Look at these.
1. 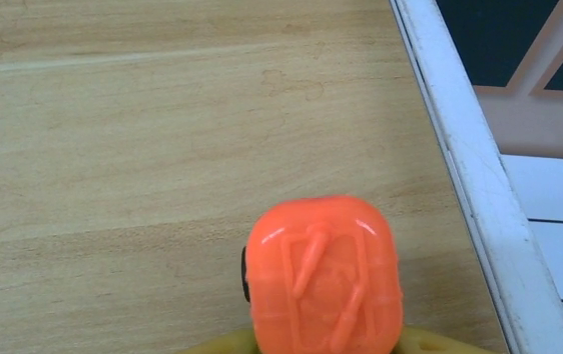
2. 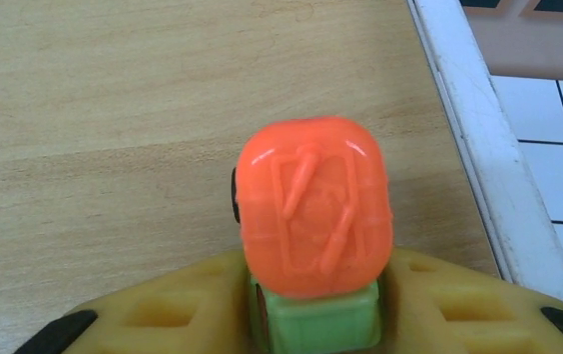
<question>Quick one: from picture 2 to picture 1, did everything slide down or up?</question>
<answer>down</answer>
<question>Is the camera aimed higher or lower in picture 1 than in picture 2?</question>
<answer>higher</answer>
